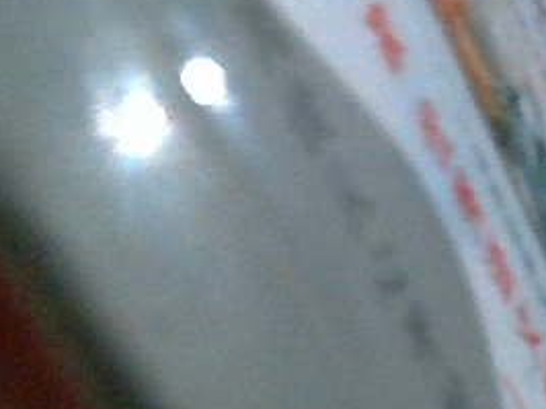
Depth estimate for the spot at pixel (165, 268), please. Give it in inches. 1.8 inches
Please estimate how far the spot at pixel (202, 68) lies from the spot at pixel (325, 323). Give it in inches. 0.7 inches
Measure how far the spot at pixel (101, 1) and the spot at pixel (364, 317) are from each other. Give it in inches. 1.0 inches
Can you tell how far the spot at pixel (202, 68) is from the camera in inches? 1.9 inches
